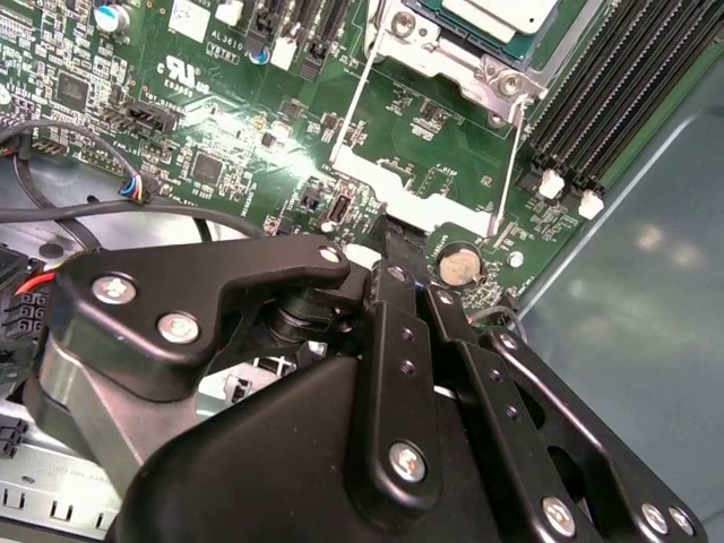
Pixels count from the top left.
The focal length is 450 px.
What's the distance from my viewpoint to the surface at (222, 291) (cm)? about 8.3 cm
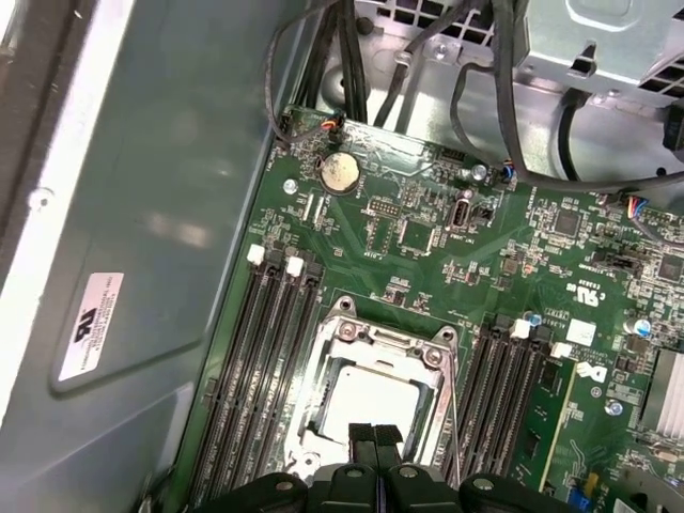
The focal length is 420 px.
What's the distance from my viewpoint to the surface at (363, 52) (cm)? about 24.8 cm
